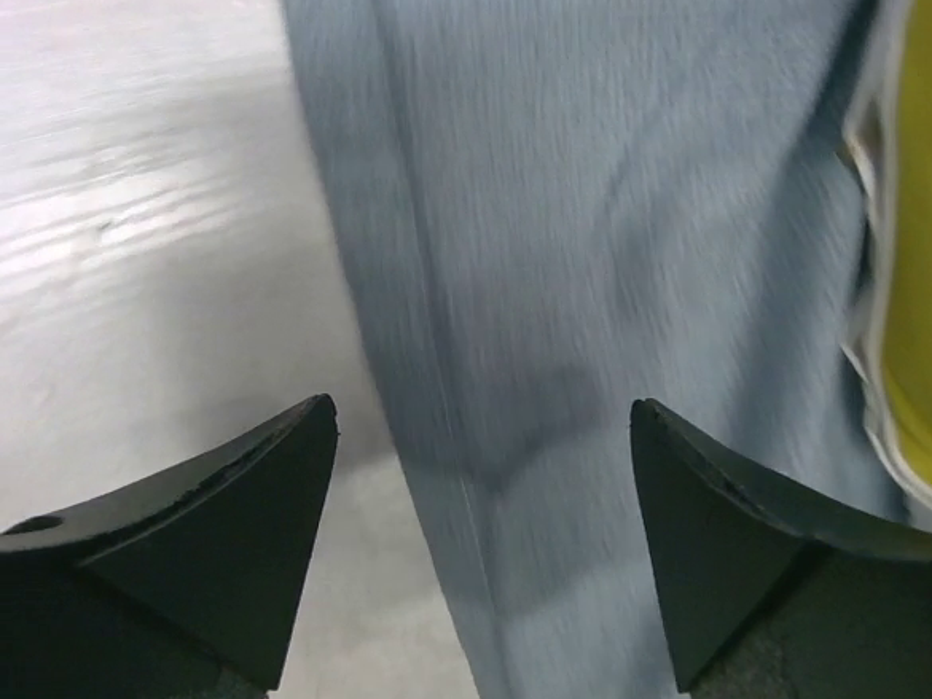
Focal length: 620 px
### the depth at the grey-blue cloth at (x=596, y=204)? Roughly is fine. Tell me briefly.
Roughly 7 inches from the viewpoint.

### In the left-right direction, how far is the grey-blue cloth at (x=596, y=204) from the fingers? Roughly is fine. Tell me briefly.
From here, 1 inch to the right.

